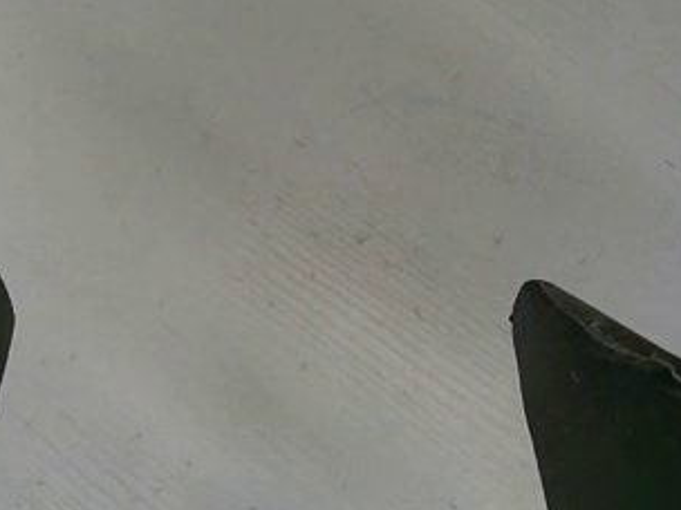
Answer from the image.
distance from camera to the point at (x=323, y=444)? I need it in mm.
The point at (x=323, y=444) sits about 298 mm away.

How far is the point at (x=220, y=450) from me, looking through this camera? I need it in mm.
Close to 296 mm.

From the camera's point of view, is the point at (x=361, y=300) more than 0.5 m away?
no

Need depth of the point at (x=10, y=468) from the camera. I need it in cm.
29.1 cm, roughly.

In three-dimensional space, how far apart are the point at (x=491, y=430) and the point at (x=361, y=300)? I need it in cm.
The distance is about 6.2 cm.

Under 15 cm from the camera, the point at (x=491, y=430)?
no

